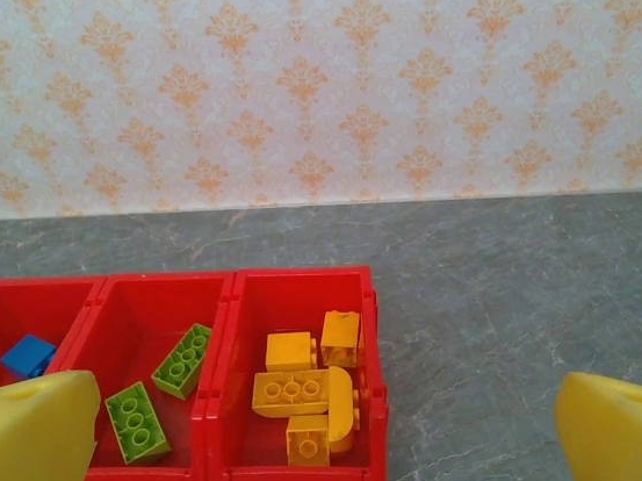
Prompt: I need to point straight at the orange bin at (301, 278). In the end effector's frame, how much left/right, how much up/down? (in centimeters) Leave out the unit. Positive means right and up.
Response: [-2.4, -14.7]

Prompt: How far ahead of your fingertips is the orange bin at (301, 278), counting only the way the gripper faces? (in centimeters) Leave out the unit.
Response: 27.3

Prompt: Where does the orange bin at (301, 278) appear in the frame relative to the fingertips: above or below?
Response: above

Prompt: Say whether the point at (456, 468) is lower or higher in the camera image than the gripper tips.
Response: lower

